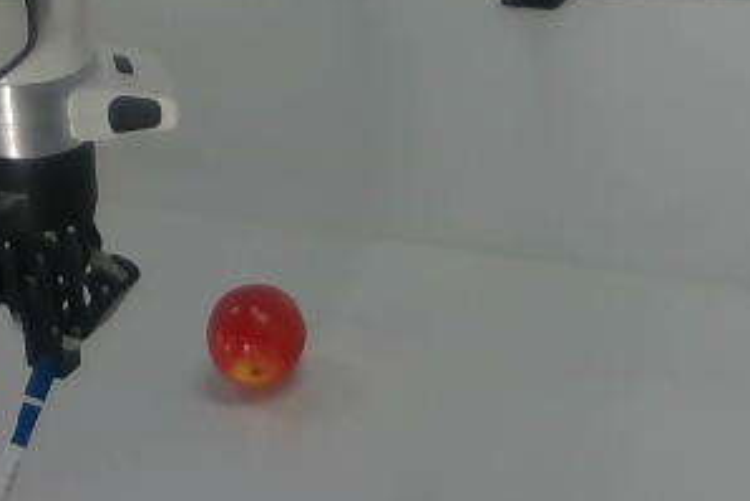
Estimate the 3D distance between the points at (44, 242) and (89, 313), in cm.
5.2
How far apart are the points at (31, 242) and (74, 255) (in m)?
0.03
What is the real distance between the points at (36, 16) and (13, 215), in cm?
13.3
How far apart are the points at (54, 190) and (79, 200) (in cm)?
2.2
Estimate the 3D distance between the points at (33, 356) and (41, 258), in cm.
9.6
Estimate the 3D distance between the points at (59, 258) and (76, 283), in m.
0.04
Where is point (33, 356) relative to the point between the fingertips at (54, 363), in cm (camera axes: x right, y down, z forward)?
-1.2, -0.5, -0.9
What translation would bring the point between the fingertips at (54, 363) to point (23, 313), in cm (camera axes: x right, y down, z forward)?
-1.4, -3.4, -3.1
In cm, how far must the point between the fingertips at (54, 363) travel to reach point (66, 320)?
5.3
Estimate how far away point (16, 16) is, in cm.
79.1
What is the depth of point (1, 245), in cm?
94.8
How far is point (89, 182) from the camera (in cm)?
92.1
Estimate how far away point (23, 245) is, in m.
0.95
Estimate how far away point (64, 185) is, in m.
0.90
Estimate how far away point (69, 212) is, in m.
0.91
